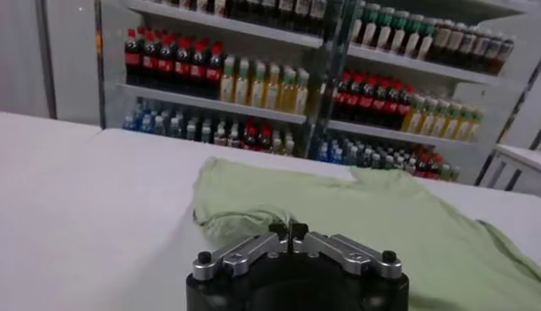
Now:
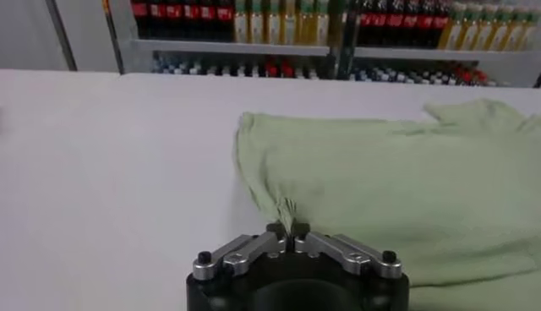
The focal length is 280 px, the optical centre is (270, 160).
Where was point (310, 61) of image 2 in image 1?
[287, 125]
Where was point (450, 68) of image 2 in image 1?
[412, 148]
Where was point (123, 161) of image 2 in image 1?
[89, 230]
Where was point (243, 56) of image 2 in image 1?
[225, 113]
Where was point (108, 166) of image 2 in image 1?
[72, 234]
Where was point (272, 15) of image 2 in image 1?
[257, 82]
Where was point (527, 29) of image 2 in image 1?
[473, 125]
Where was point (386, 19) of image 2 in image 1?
[358, 99]
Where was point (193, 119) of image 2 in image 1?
[167, 187]
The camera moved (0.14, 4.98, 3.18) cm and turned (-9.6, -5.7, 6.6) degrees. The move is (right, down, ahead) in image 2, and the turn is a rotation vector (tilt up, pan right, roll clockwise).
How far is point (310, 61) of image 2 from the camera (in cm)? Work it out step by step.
In image 1: (287, 125)
Lens distortion: small
Without the rotation = (287, 125) rotated by (9.6, 5.7, -6.6) degrees = (309, 72)
Parallax in y = 72 - 61 = 11 px
Pixels from centre = 72 - 160 = -88 px
Depth = (focal length · move down - pixels from centre · move ahead) / parallax = (280 · 4.98 - (-88) · 3.18) / 11 = (1394.4 - (-279.84)) / 11 = 1674.24 / 11 = 152.2 cm
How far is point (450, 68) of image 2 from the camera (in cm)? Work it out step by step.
In image 1: (412, 148)
Lens distortion: small
Without the rotation = (412, 148) rotated by (9.6, 5.7, -6.6) degrees = (448, 79)
Parallax in y = 79 - 68 = 11 px
Pixels from centre = 79 - 160 = -81 px
Depth = (focal length · move down - pixels from centre · move ahead) / parallax = (280 · 4.98 - (-81) · 3.18) / 11 = (1394.4 - (-257.58)) / 11 = 1651.98 / 11 = 150.2 cm
